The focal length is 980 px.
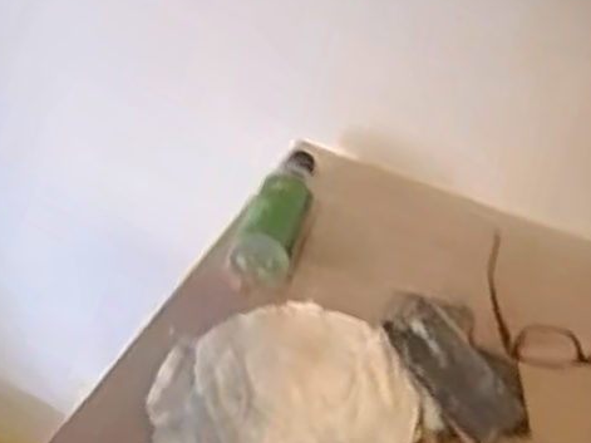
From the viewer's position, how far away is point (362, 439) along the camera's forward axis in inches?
30.48

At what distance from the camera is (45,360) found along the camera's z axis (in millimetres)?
1287

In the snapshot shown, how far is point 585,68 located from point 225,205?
0.47m

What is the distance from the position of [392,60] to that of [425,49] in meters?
0.04

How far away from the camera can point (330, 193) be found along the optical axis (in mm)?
1081

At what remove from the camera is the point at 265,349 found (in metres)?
0.81

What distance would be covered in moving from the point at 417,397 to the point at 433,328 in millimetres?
67

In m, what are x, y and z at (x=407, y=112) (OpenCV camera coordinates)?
(0.113, -0.110, 0.988)

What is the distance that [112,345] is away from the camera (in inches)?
49.74

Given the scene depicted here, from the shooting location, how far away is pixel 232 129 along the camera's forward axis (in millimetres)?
1089

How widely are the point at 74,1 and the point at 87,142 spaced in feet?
0.63

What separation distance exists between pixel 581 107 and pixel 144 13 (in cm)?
44.3

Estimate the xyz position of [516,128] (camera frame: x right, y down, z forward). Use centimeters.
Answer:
(21.1, -8.9, 94.0)

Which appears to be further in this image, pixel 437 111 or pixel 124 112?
pixel 124 112

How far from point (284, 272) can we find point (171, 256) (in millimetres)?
335

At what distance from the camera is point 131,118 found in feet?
3.67

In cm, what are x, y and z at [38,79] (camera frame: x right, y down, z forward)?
(-29.2, -16.1, 110.4)

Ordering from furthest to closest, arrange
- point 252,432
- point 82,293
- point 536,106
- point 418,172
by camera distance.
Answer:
point 82,293 → point 418,172 → point 536,106 → point 252,432

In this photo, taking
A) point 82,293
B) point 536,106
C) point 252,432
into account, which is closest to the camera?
point 252,432

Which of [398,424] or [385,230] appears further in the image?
[385,230]

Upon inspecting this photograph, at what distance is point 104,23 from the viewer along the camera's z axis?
1030 mm

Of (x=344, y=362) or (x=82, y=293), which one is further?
(x=82, y=293)

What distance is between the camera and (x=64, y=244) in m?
1.21
